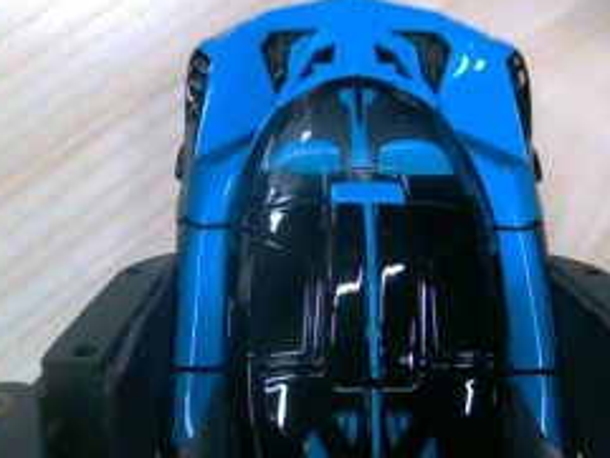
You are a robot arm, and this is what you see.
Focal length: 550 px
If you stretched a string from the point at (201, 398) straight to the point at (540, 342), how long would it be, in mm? Around 49 mm.
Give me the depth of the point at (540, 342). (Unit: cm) 7.9 cm or so.
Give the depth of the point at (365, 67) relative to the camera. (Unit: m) I'd say 0.094 m.
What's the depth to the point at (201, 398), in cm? Roughly 7.6 cm from the viewpoint.
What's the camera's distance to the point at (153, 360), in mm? Close to 75 mm.
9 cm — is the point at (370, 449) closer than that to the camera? Yes.
